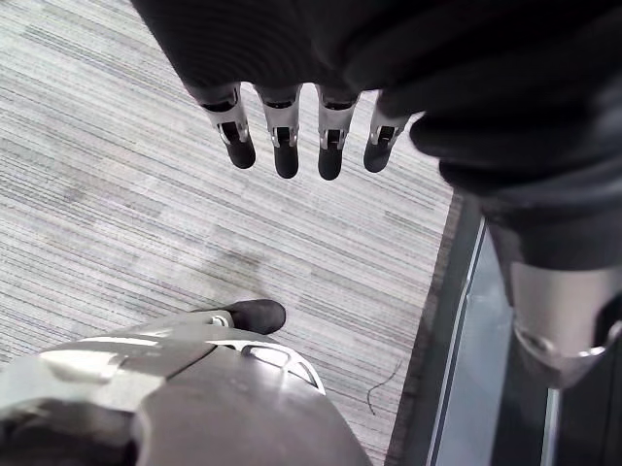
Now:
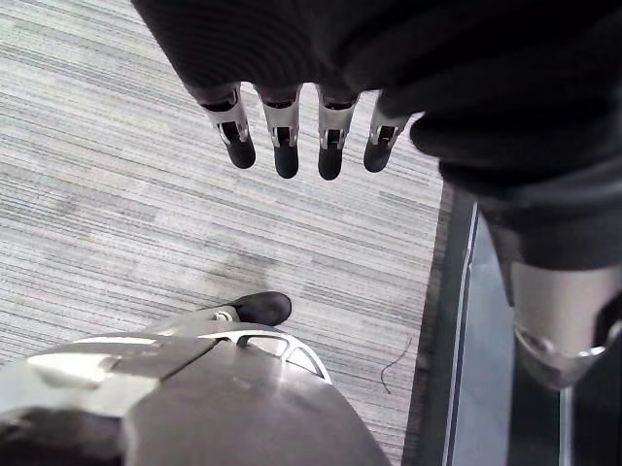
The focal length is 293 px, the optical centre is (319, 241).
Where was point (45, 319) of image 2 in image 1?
[39, 304]
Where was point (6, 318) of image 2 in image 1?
[1, 299]
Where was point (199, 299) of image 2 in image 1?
[195, 300]
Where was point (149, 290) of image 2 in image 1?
[146, 286]
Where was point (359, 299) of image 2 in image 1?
[353, 316]
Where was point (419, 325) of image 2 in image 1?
[410, 349]
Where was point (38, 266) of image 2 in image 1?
[38, 250]
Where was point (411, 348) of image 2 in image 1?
[400, 370]
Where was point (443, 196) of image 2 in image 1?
[448, 222]
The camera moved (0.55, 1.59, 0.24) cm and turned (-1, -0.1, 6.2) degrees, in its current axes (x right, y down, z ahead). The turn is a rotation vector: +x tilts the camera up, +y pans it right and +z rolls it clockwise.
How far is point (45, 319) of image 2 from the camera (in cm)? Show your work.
Same point in image 1: (39, 304)
Lens distortion: small
Without the rotation = (39, 304) rotated by (1, 0.1, -6.2) degrees = (49, 328)
Shift in y = 328 - 319 = 9 px, too small to triangulate
Depth ~ 50.2 cm
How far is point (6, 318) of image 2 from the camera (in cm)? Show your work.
Same point in image 1: (1, 299)
Lens distortion: small
Without the rotation = (1, 299) rotated by (1, 0.1, -6.2) degrees = (11, 327)
Shift in y = 327 - 318 = 9 px, too small to triangulate
Depth ~ 49.2 cm
